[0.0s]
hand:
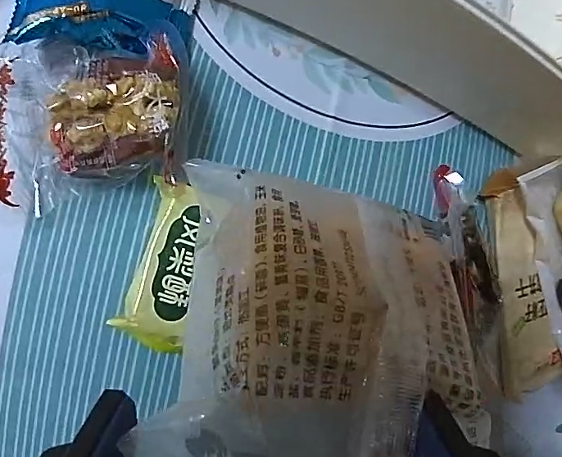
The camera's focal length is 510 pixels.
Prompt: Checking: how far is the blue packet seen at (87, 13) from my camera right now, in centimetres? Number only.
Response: 19.2

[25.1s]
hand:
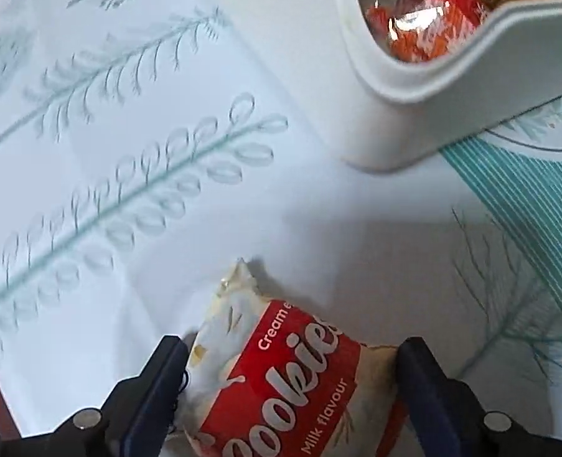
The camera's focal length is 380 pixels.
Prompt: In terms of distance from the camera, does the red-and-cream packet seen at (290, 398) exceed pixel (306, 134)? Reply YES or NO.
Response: NO

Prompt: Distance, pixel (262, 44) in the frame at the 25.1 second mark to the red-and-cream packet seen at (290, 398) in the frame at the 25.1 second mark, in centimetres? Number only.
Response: 13.9

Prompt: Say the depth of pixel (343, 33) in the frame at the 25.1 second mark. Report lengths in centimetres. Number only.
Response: 9.1

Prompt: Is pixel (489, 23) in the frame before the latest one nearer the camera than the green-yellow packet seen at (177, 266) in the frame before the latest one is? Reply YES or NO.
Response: YES

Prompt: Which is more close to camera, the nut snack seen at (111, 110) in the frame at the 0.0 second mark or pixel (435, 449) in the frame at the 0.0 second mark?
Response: pixel (435, 449) in the frame at the 0.0 second mark

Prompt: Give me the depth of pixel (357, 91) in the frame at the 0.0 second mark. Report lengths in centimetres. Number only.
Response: 25.3

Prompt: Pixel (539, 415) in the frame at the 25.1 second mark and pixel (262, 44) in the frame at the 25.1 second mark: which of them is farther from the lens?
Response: pixel (262, 44) in the frame at the 25.1 second mark

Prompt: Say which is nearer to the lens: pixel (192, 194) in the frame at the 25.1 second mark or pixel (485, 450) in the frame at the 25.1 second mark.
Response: pixel (485, 450) in the frame at the 25.1 second mark

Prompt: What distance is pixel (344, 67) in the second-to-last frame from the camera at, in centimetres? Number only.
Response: 25.2

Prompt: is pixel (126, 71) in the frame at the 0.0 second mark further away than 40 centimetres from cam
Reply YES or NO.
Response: NO

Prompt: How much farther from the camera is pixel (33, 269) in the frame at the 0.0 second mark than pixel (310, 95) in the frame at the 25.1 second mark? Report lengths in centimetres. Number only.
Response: 6.2

